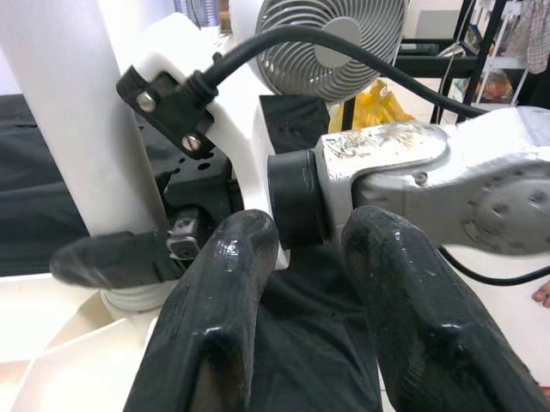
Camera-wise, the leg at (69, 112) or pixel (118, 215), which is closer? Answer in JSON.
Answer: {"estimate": "leg at (69, 112)"}
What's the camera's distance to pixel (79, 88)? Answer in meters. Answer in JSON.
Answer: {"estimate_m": 0.126}
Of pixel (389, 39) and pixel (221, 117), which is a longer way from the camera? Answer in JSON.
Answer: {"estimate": "pixel (389, 39)"}
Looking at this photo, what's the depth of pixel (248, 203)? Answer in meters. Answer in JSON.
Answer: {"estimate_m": 0.142}
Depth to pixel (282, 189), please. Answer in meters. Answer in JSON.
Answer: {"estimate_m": 0.146}
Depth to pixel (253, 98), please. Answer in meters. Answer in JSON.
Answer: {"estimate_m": 0.150}
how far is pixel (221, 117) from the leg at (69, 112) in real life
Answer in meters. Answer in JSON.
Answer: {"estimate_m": 0.058}
